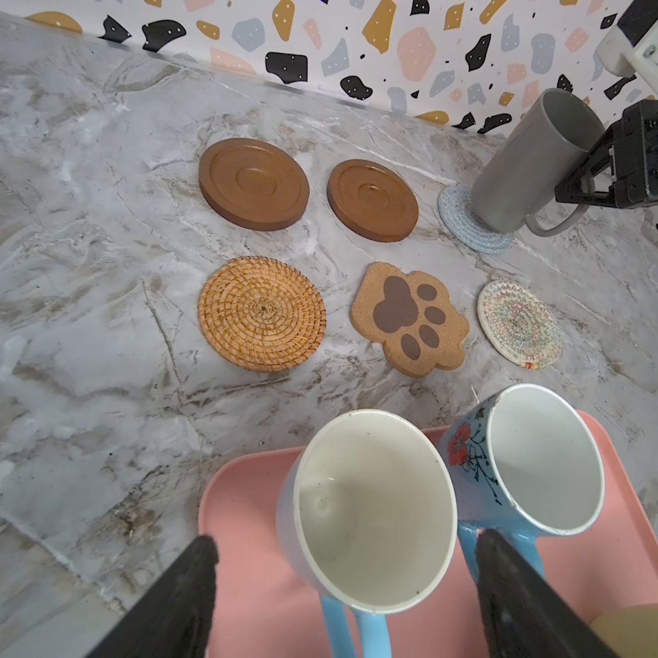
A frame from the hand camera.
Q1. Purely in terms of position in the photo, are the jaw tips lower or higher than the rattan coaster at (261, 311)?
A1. lower

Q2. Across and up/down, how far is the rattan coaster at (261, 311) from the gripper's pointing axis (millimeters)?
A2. left: 70 mm, down: 31 mm

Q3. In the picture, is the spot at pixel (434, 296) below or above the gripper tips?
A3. above

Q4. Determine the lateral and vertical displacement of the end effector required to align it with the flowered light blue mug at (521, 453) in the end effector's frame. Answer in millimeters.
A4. right: 124 mm, down: 95 mm

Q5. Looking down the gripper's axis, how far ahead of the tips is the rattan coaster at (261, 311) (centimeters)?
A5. around 22.6 cm

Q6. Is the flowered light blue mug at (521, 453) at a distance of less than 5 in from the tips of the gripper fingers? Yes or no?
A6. no

